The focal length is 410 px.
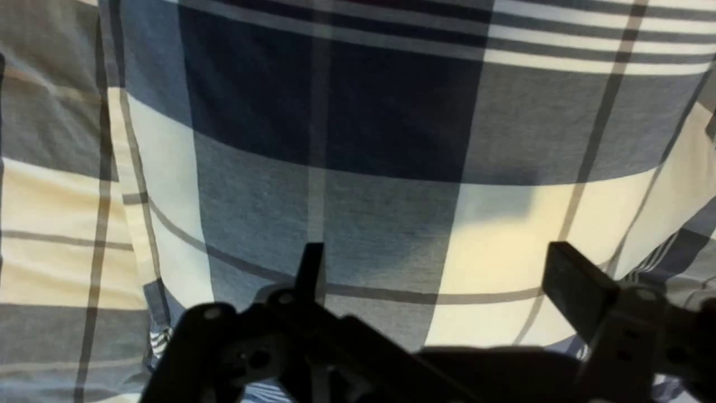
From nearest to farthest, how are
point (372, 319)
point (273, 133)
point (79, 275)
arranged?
1. point (273, 133)
2. point (372, 319)
3. point (79, 275)

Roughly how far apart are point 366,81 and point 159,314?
11.60 inches

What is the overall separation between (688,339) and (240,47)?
8.19 inches

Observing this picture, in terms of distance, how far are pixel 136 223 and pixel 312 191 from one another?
175mm

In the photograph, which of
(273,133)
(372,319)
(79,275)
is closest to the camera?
(273,133)

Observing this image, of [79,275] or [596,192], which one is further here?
[79,275]

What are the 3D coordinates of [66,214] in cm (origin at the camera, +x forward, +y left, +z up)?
(38.2, 27.3, -1.0)

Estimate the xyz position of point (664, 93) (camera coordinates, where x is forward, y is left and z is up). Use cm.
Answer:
(22.2, -16.4, 6.0)

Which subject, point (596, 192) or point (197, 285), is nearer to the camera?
point (596, 192)

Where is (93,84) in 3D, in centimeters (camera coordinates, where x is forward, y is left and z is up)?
(34.0, 22.1, 9.9)

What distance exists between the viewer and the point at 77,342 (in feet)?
1.461

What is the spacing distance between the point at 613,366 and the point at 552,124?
15.7 cm

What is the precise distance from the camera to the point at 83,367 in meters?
0.461

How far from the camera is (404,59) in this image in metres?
0.189

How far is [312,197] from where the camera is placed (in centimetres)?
23.1

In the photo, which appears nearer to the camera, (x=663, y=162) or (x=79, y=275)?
(x=663, y=162)

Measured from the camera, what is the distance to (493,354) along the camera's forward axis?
3.73 inches

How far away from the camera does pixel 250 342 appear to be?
11.0cm

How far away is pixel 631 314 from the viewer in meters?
0.101

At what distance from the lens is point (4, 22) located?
31.1 centimetres

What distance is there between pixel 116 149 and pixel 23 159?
0.400 feet

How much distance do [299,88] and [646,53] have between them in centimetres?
17.3

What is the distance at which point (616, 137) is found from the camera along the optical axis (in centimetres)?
22.6
